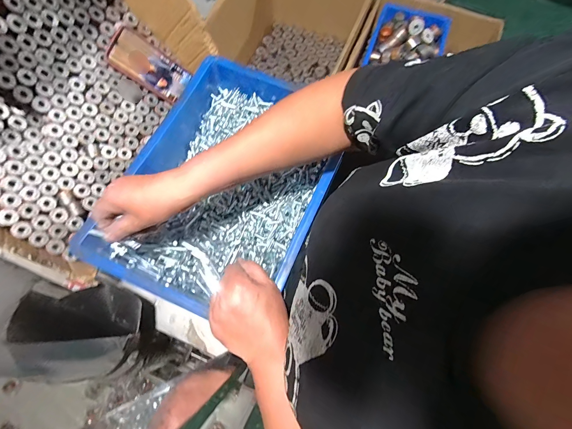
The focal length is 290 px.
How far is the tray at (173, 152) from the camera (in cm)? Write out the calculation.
Opposite edges: (268, 75), (161, 298)
True span ≈ 41.2 cm
Span in the image = √((268 − 161)² + (298 − 75)²) = 247 px
Depth = focal length × true span / span in the image = 290 × 41.2 / 247 = 48.4 cm
